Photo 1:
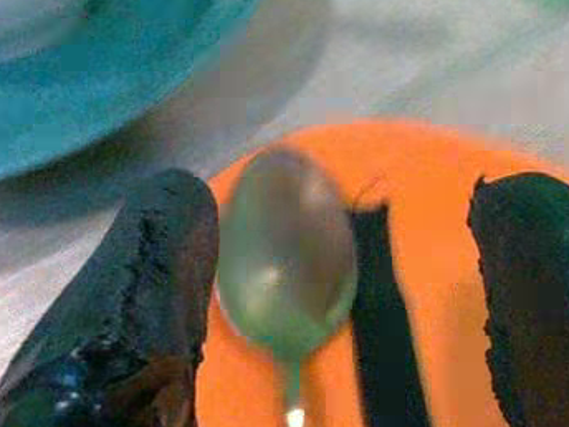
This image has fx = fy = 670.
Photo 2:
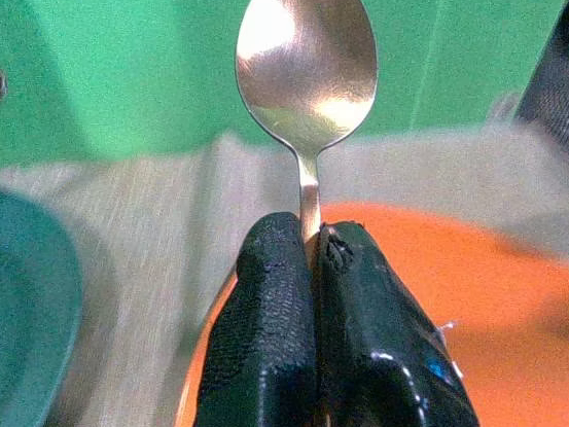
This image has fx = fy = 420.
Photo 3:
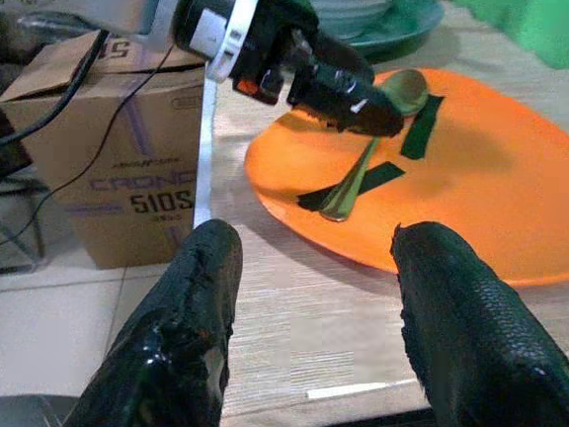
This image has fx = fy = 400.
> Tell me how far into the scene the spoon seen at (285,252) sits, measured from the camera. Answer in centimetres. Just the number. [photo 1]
20.0
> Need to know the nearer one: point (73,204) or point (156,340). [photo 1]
point (156,340)
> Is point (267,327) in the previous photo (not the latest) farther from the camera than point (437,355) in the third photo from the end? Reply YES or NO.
NO.
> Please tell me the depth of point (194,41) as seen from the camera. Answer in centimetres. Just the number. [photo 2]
24.8
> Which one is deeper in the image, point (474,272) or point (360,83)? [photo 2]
point (474,272)
